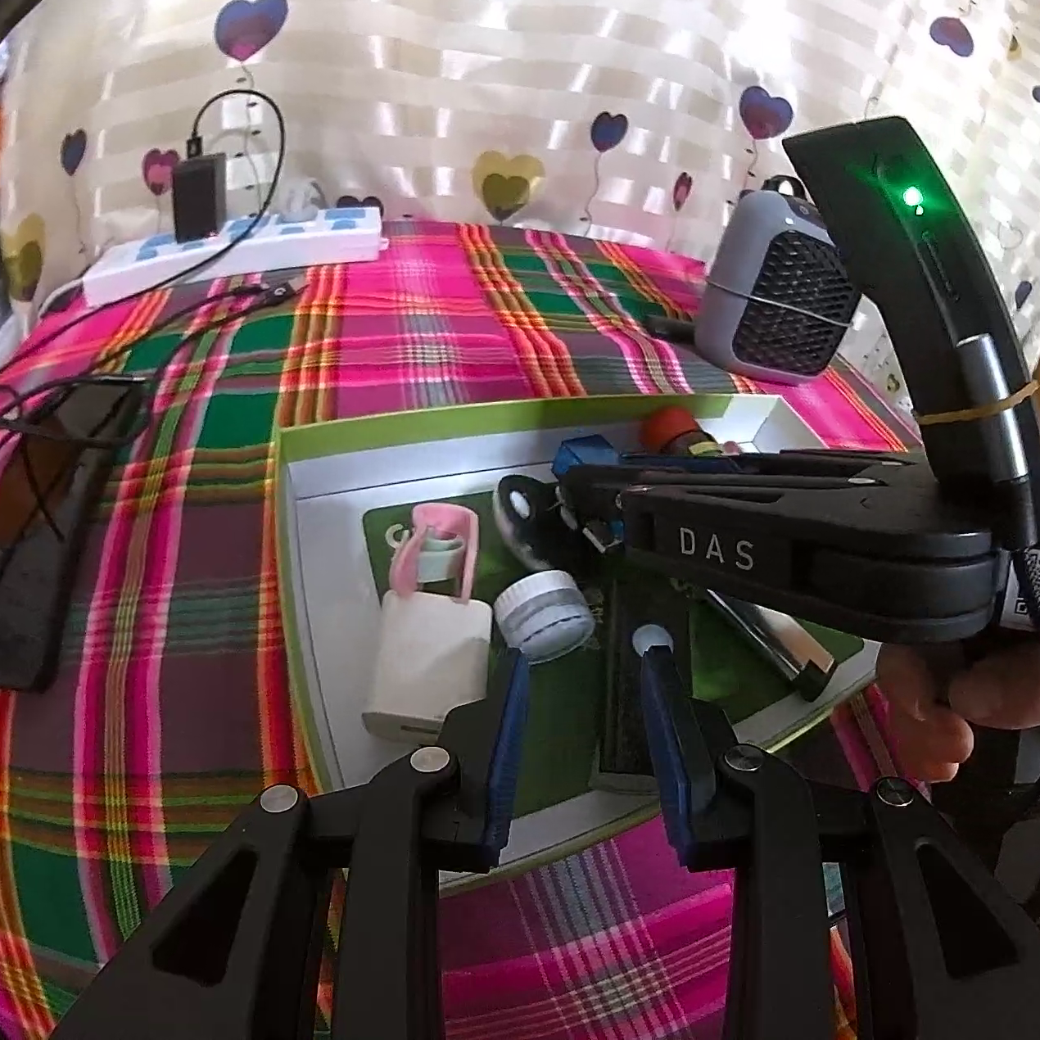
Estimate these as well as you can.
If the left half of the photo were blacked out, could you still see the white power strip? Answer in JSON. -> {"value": "no"}
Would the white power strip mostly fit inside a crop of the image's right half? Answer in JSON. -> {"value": "no"}
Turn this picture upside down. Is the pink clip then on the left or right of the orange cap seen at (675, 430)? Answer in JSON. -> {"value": "right"}
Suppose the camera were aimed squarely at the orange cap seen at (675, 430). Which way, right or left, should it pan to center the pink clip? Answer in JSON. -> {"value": "left"}
